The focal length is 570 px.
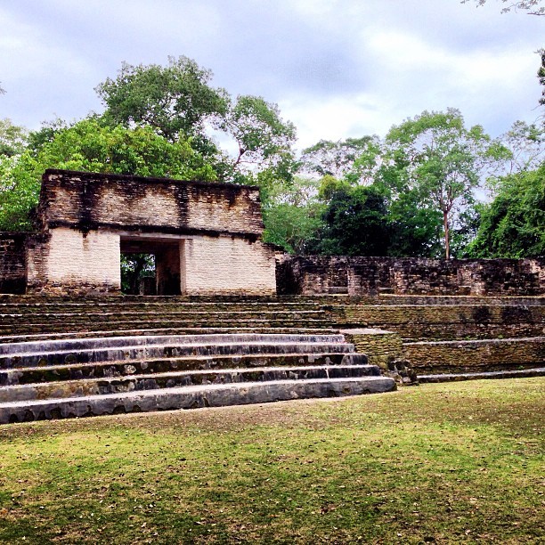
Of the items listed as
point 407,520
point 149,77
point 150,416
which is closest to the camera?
point 407,520

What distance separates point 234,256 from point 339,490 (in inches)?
432

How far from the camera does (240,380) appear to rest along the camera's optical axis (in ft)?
20.6

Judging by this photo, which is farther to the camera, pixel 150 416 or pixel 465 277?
pixel 465 277

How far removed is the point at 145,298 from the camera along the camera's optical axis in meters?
10.4

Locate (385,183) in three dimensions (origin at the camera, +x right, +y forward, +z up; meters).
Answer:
(5.73, 28.84, 4.55)

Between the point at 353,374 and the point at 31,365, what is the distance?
3.65 m

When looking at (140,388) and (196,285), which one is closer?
(140,388)

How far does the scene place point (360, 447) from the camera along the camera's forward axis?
12.3 ft

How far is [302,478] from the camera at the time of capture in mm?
3123

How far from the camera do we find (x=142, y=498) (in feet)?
9.41

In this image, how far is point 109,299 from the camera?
10.0 m

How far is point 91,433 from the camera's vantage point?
443 cm

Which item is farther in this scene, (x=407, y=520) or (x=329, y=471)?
(x=329, y=471)

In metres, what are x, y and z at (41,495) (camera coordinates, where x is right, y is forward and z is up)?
(-1.20, 2.93, -1.15)

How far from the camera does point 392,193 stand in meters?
28.3

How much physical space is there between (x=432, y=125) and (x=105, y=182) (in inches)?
818

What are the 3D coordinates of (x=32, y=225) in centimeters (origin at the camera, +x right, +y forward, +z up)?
(-585, 1381, 114)

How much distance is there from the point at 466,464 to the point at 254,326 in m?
5.73

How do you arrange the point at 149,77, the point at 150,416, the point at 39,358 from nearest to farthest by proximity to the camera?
1. the point at 150,416
2. the point at 39,358
3. the point at 149,77

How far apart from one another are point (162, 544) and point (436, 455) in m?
1.87

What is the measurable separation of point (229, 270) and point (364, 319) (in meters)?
5.02

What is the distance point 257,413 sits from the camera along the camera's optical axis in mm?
5148
